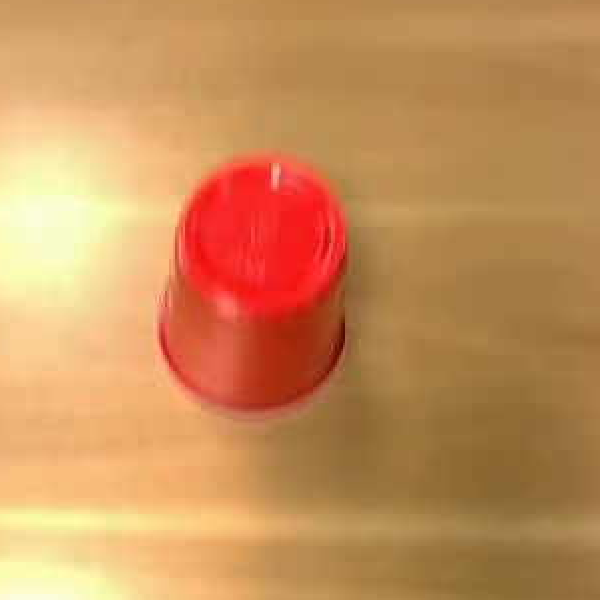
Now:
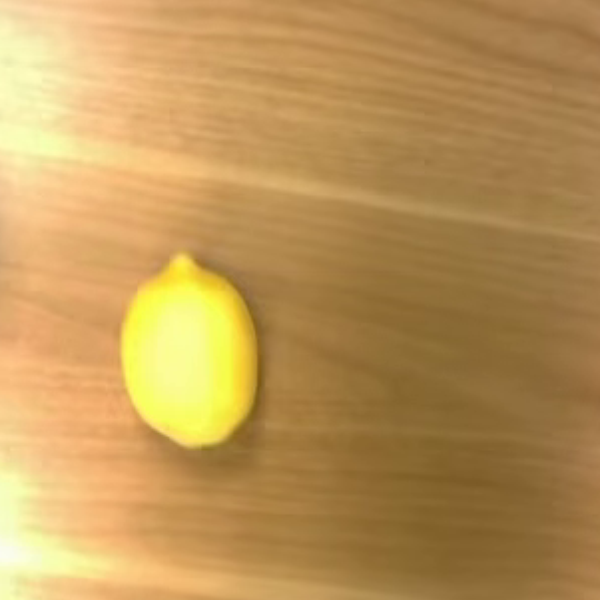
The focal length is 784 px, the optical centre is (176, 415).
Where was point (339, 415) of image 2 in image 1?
[373, 378]
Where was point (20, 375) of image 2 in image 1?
[115, 379]
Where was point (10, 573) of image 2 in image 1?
[124, 536]
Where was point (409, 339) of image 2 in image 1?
[420, 312]
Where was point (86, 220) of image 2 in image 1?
[152, 258]
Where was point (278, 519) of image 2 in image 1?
[336, 467]
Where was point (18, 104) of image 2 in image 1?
[92, 183]
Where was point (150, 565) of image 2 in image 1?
[236, 517]
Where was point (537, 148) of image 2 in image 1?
[497, 155]
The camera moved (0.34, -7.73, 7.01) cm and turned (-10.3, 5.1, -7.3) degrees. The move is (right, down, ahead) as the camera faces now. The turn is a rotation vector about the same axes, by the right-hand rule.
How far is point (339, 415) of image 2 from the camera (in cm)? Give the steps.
In image 1: (373, 378)
Lens distortion: small
Corrected for the turn = (373, 378) rotated by (10.3, -5.1, 7.3) degrees = (316, 258)
Disparity in y = 258 - 415 = -157 px
Pixels from centre = 258 - 415 = -157 px
Depth = (focal length * move down - pixels from centre * move ahead) / disparity = (784 * (-7.73) - (-157) * 7.01) / (-157) = (-6060.32 - (-1100.57)) / (-157) = -4959.75 / (-157) = 31.6 cm
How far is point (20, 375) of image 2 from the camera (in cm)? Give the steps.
In image 1: (115, 379)
Lens distortion: small
Corrected for the turn = (115, 379) rotated by (10.3, -5.1, 7.3) degrees = (56, 222)
Disparity in y = 222 - 375 = -153 px
Pixels from centre = 222 - 415 = -193 px
Depth = (focal length * move down - pixels from centre * move ahead) / disparity = (784 * (-7.73) - (-193) * 7.01) / (-153) = (-6060.32 - (-1352.93)) / (-153) = -4707.39 / (-153) = 30.8 cm
